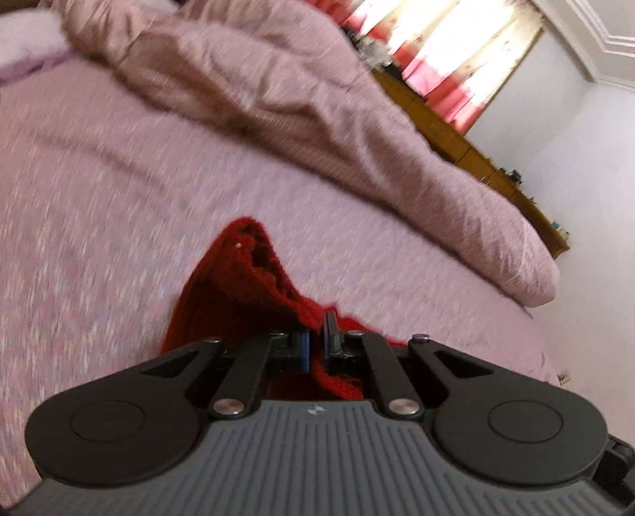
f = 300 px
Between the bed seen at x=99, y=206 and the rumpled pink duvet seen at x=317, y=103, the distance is 39.6 cm.
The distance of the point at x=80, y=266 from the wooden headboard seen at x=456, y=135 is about 248.5 cm.
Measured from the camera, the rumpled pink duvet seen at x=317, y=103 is 48.6 cm away.
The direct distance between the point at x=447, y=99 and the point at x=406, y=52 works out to 55.2 cm.
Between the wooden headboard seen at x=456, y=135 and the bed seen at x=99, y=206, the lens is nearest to the bed.
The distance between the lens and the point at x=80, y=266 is 18.8 cm.
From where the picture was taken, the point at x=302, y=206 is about 46.7 cm away.
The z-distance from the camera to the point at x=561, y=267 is 159.9 cm.
